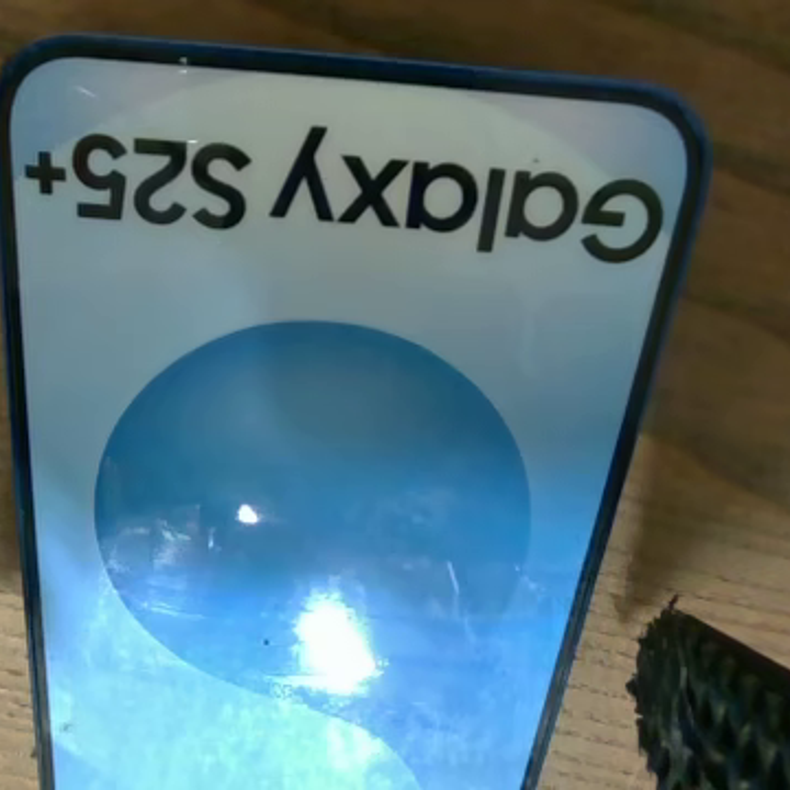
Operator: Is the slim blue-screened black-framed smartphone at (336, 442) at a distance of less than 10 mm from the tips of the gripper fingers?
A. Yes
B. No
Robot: B
